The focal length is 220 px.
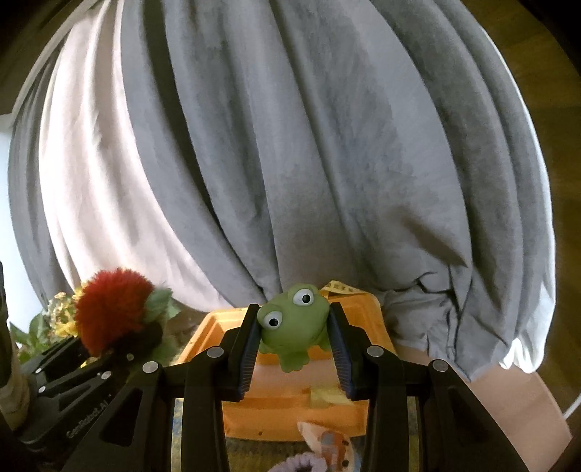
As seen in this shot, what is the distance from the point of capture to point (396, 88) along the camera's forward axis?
198 mm

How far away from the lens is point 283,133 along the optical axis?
271 mm

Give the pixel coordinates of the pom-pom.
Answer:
(109, 309)

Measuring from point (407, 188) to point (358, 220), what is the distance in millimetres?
129

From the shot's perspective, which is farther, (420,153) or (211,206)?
(211,206)

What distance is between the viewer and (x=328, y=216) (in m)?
0.32

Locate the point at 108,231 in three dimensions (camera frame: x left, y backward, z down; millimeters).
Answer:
(432, -389, -44)

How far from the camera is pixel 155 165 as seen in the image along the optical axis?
0.32m

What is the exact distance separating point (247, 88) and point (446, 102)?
0.27 metres

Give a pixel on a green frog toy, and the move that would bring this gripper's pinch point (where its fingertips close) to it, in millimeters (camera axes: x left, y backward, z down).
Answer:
(294, 323), offset (1, 24, -1)

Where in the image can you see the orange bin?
[291,407]

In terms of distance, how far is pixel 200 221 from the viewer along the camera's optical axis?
0.34 meters

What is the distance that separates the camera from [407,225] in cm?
29.2

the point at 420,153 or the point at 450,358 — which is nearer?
the point at 420,153

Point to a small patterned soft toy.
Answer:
(329,445)

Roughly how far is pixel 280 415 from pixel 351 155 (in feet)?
1.26

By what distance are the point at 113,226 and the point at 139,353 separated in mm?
425

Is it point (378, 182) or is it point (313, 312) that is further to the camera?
point (378, 182)

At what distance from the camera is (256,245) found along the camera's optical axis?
1.230 feet

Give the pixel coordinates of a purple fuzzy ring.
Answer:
(301, 465)

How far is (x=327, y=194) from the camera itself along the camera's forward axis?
0.31 m

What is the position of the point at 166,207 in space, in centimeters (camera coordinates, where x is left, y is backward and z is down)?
(22.7, -35.1, -7.8)
